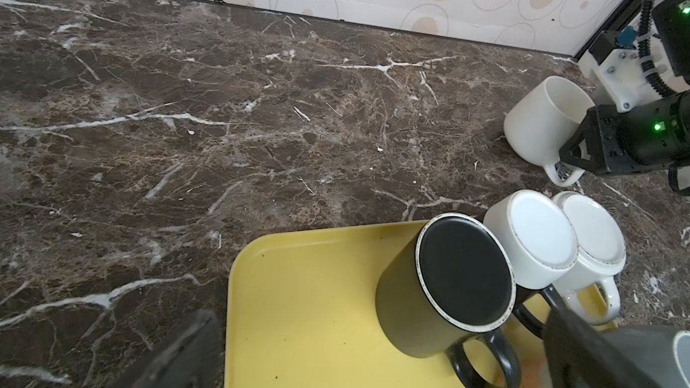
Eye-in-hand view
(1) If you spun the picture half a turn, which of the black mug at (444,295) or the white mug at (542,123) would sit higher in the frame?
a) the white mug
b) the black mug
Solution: b)
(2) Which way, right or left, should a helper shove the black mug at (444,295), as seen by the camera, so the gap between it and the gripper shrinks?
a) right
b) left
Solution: b)
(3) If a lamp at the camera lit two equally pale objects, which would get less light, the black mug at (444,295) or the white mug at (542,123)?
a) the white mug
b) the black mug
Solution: a)
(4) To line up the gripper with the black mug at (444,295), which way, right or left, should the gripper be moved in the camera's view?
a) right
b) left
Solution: a)
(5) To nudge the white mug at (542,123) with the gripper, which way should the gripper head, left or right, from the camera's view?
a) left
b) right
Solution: b)
